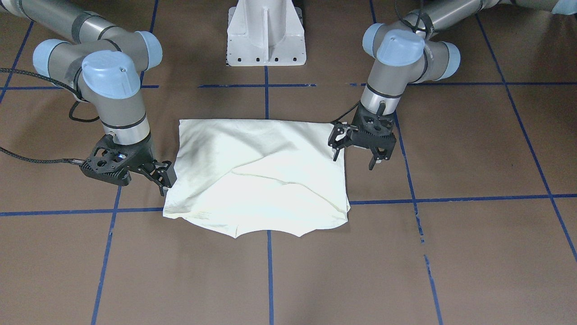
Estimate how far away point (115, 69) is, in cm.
47.0
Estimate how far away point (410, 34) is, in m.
0.569
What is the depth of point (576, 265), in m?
0.804
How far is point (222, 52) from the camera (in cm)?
104.3
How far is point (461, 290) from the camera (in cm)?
76.1
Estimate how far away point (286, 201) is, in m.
0.832
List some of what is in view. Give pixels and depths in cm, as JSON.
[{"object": "cream long-sleeve cat shirt", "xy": [236, 178], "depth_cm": 83.1}]
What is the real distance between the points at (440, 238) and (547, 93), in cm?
67.2
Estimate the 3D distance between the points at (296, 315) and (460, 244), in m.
0.461
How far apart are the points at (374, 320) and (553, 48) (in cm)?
116.3
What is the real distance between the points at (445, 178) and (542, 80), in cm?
56.1
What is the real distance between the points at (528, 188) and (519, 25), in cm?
69.1
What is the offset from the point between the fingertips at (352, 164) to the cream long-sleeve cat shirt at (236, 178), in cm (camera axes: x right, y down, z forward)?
-29.9, 3.7, 5.2
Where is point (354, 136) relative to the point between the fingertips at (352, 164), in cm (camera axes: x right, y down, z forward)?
-0.7, -6.2, -6.7
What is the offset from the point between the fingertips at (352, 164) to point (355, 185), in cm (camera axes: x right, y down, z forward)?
2.9, 5.9, 9.4
